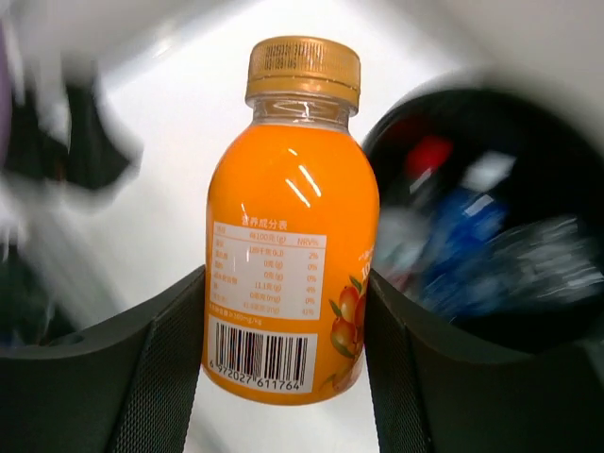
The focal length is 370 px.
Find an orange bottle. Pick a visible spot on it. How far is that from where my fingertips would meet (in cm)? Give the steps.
Where the fingertips would meet: at (286, 273), depth ≈ 14.9 cm
Orange bottle: at (294, 198), depth ≈ 10.5 cm
Forward = object depth − fingertip depth = 10.5 − 14.9 = -4.4 cm
Right of the fingertips ≈ 0.4 cm
Down from the fingertips ≈ -2.6 cm
Distance = √(forward² + right² + down²) = √((-4.4)² + 0.4² + (-2.6)²) = 5.1 cm
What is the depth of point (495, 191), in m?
0.385
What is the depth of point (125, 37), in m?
0.651
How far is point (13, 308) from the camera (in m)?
0.420
